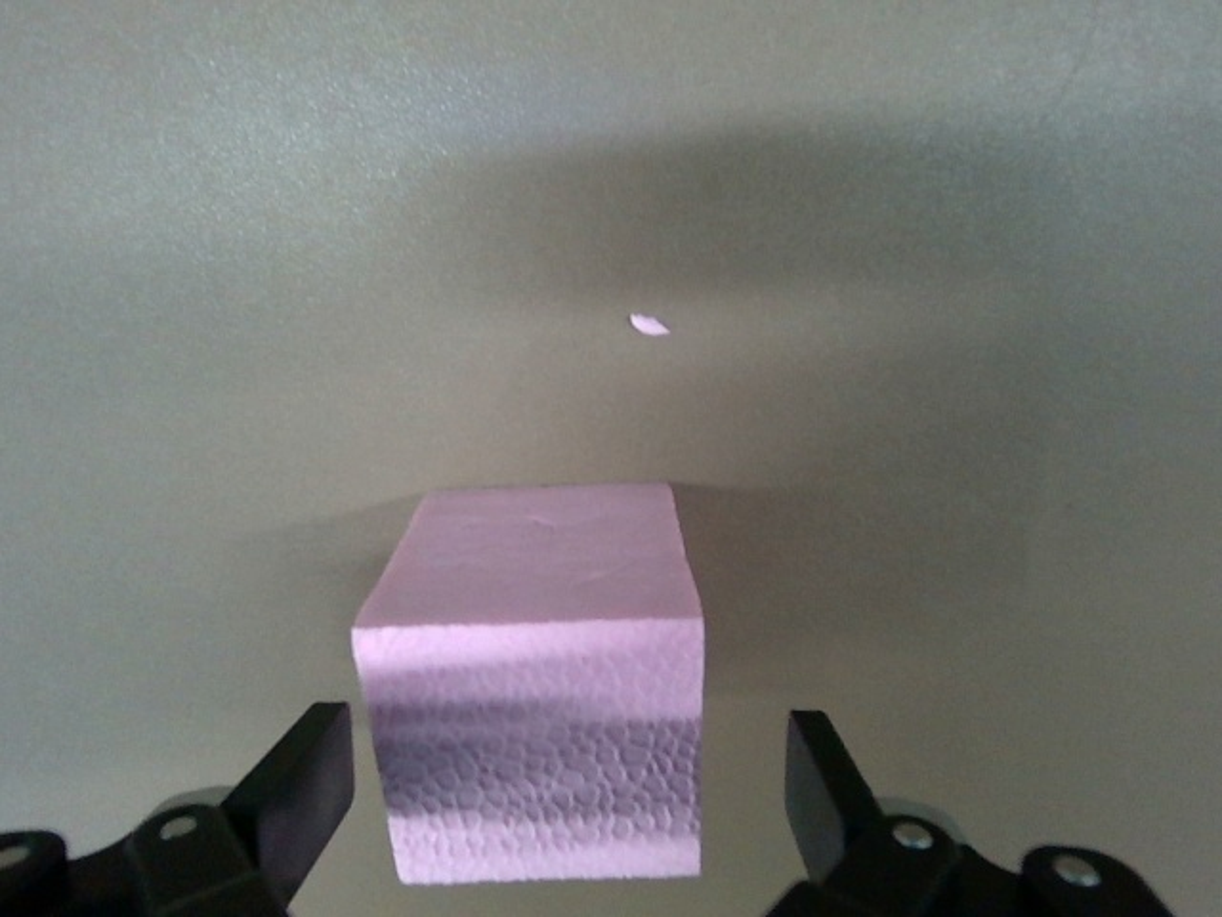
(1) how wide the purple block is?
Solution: Probably around 5.8 cm.
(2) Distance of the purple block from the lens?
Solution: The camera is 12.4 cm from the purple block.
